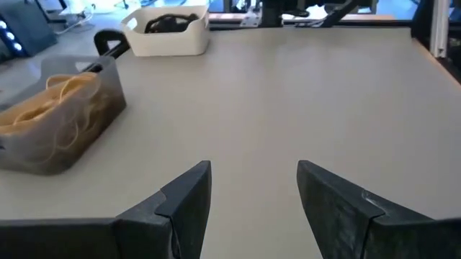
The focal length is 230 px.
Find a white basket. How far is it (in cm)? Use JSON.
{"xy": [186, 43], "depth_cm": 53.4}
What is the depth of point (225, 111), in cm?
39.0
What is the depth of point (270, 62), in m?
0.507
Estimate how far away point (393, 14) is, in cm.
66.5
